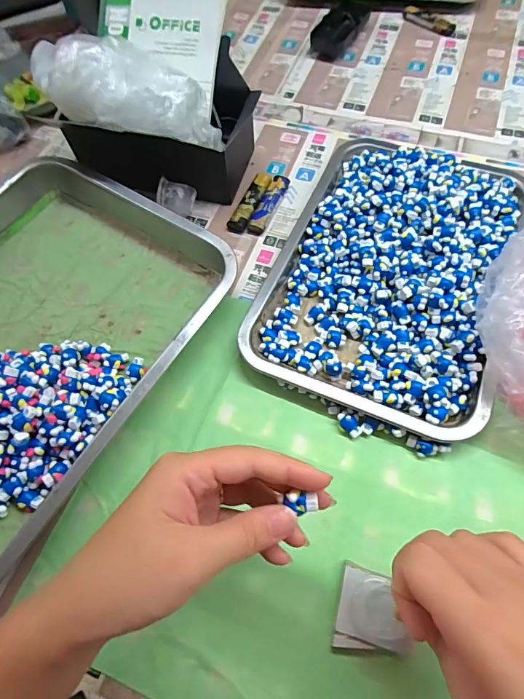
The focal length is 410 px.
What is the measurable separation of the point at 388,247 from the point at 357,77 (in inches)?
12.48

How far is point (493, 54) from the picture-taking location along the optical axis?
0.553m

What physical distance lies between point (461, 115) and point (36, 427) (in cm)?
57.9

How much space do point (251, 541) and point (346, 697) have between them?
14.2 cm

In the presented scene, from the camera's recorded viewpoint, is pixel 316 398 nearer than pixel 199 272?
Yes

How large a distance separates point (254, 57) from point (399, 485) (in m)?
0.594

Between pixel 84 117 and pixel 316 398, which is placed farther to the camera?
pixel 84 117

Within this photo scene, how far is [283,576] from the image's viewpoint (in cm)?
28.1

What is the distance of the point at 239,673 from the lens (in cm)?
25.7

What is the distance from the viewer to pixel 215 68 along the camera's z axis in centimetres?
42.7

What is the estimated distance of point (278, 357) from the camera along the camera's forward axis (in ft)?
1.129

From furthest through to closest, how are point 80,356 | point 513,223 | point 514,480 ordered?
1. point 513,223
2. point 80,356
3. point 514,480

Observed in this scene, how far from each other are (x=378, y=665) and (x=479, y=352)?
0.234 m

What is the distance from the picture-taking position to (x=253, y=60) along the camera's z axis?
22.60 inches

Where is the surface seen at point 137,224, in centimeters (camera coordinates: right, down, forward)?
(-12.9, -12.9, 42.1)

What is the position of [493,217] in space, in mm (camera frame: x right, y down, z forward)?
(227, -129, 397)

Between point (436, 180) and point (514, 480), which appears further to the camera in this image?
point (436, 180)

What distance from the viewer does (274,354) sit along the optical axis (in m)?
0.344

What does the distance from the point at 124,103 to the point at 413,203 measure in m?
0.282

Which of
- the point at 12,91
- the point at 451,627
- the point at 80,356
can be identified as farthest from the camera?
the point at 12,91

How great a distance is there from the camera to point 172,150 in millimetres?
464

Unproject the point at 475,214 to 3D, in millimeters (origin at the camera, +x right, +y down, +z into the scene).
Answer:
(203, -128, 385)

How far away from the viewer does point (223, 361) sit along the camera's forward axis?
0.367 meters
